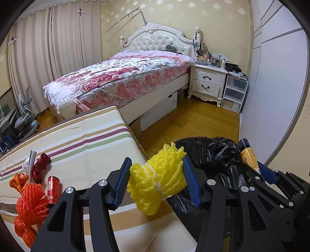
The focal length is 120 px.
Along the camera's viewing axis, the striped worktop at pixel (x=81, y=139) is 0.224 m out.
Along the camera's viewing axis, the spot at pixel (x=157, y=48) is 1.868 m out.
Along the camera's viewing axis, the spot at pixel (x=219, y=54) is 1.438 m out.
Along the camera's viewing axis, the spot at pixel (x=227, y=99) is 1.476 m out.
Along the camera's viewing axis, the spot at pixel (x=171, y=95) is 1.347 m out.
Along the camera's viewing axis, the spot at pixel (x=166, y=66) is 1.048 m out.
